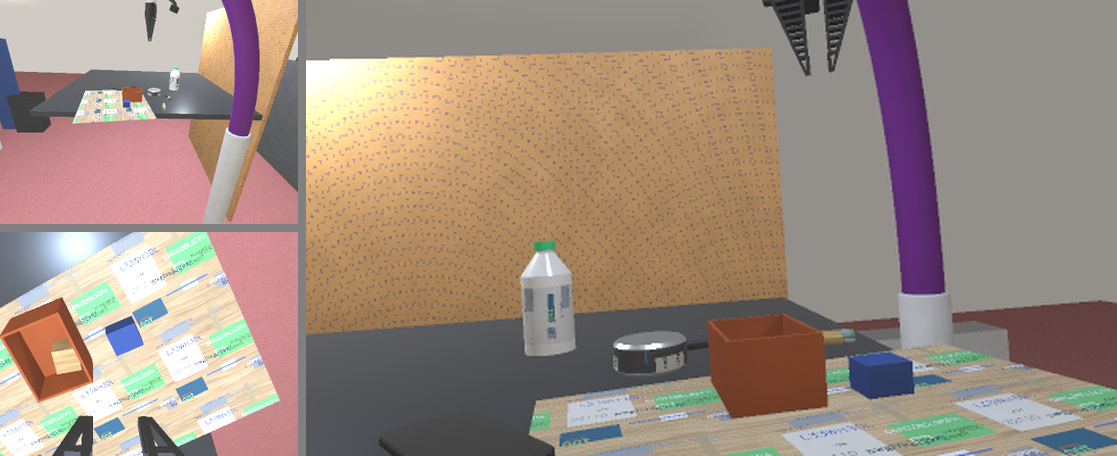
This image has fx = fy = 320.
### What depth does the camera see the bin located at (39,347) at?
464 mm.

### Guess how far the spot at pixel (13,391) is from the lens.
493 mm.

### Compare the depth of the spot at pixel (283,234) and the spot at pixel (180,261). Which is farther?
The spot at pixel (283,234).

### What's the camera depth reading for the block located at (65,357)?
439 mm.

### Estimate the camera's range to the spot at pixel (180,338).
500 mm.

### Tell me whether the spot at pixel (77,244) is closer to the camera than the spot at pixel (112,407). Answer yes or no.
Yes.

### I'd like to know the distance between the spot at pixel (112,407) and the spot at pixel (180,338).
159 mm.

